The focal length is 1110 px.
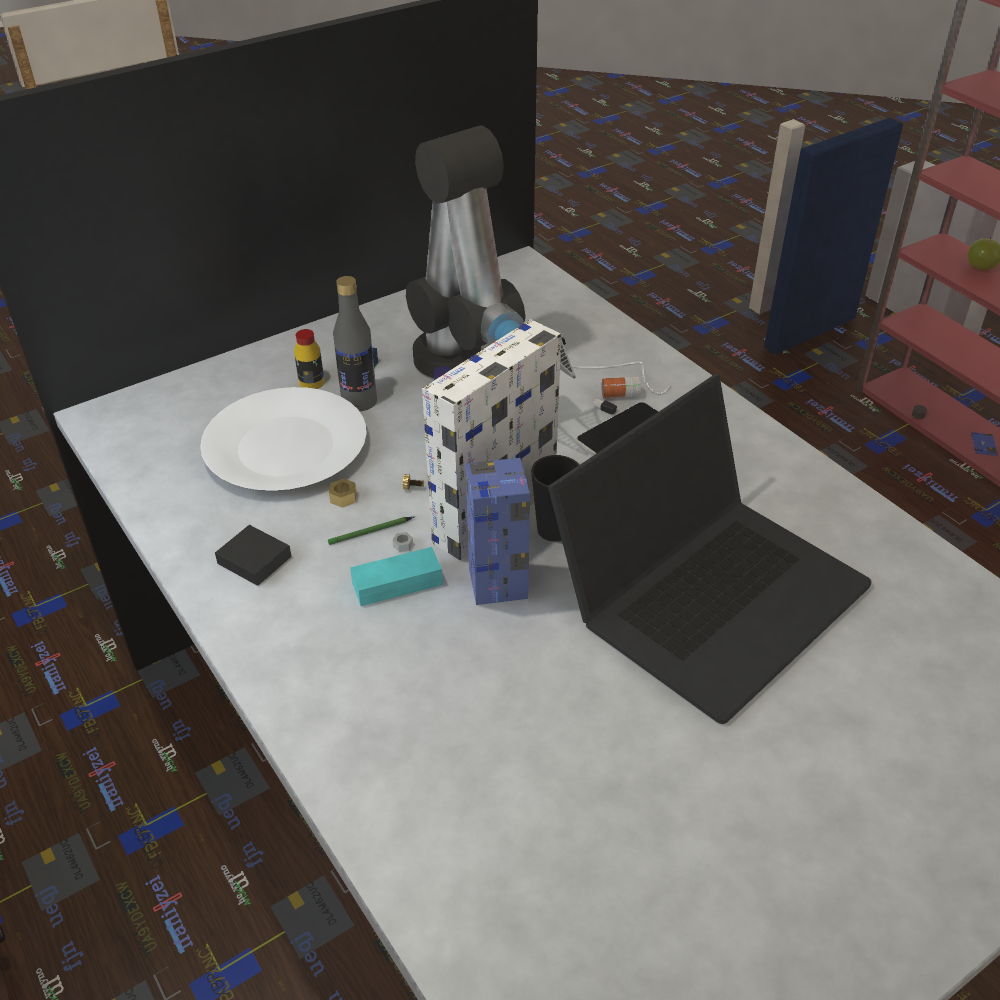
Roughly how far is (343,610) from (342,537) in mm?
136

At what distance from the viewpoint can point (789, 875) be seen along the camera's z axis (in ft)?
4.013

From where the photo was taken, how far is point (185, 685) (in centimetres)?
226.3

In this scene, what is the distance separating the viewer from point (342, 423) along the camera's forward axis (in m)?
1.806

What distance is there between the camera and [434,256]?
176.8cm

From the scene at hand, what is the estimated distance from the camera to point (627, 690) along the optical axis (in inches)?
55.66

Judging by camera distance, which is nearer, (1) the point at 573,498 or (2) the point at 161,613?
(1) the point at 573,498

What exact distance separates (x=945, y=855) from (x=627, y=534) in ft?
1.790

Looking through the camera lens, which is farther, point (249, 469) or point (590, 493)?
point (249, 469)

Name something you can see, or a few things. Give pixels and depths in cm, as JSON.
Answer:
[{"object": "nut", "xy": [342, 492], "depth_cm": 169.7}, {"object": "plate", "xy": [283, 438], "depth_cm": 179.0}]

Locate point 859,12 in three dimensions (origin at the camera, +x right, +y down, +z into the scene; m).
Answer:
(1.389, -1.884, 4.284)

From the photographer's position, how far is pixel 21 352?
3.151 metres

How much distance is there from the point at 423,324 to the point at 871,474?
1.386 metres

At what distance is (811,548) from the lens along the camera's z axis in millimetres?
1586

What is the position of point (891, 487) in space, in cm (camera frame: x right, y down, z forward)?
(95.5, -3.1, 270.6)

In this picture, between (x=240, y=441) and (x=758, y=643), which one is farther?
(x=240, y=441)

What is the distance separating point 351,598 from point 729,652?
516 mm

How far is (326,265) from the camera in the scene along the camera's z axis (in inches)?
78.67
